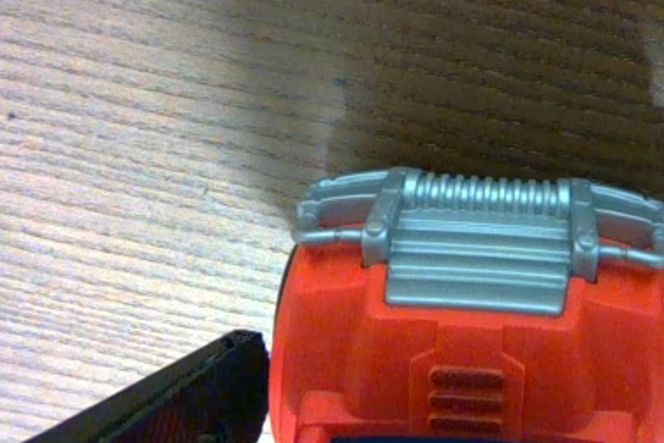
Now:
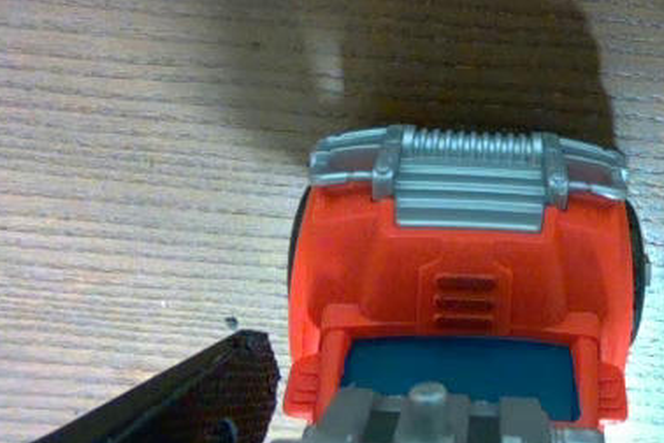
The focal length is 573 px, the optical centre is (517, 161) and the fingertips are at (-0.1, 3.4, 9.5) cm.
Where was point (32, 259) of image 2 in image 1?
[63, 270]
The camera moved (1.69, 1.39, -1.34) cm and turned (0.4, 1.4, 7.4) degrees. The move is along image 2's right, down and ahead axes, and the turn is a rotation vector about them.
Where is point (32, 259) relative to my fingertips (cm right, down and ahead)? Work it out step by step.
In image 1: (63, 270)
Lens distortion: small
With the camera's turn undone = (63, 270) rotated by (-0.4, -1.4, -7.4) degrees = (58, 336)
Parallax in y = 336 - 259 = 77 px
Pixels from centre = 336 - 161 = 175 px
Depth = (focal length * move down - pixels from centre * move ahead) / parallax = (573 * 1.39 - 175 * (-1.34)) / 77 = (796.47 - (-234.5)) / 77 = 1030.97 / 77 = 13.4 cm
Right of the camera ≈ -11.5 cm
Down from the camera ≈ 2.3 cm
Offset = (right, down, depth) - fingertips = (-11.5, 2.3, 13.4) - (-0.1, 3.4, 9.5) = (-11.4, -1.1, 3.9) cm
If I closed now, would that point be between the fingertips? no
